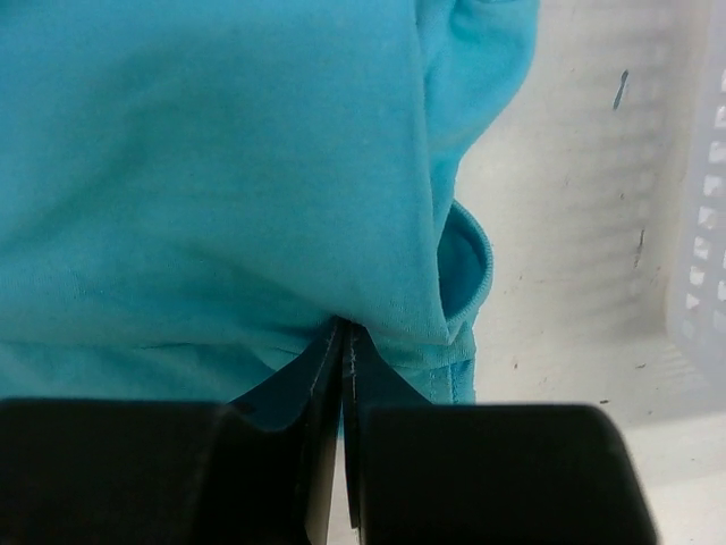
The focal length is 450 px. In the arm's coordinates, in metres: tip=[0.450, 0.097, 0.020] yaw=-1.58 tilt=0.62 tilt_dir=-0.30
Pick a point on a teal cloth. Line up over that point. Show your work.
Teal cloth: pixel (228, 170)
Where the gripper would land: (343, 327)
Offset right in the picture ~ -0.033 m
Offset up in the picture ~ 0.052 m
Picture right, in the arm's axes = (cos(yaw), sin(yaw)) = (cos(-1.58), sin(-1.58)) = (-0.009, -1.000)
Picture up, in the arm's axes = (-sin(yaw), cos(yaw)) = (1.000, -0.009)
Move = offset right * picture right + offset up * picture up = -0.033 * (-0.009, -1.000) + 0.052 * (1.000, -0.009) = (0.052, 0.033) m
Target = tip + move = (0.450, 0.097) + (0.052, 0.033) = (0.502, 0.130) m
Distance to move = sqrt(0.052**2 + 0.033**2) = 0.062 m
Already lined up (within 0.02 m)? 0.062 >= 0.02, so no
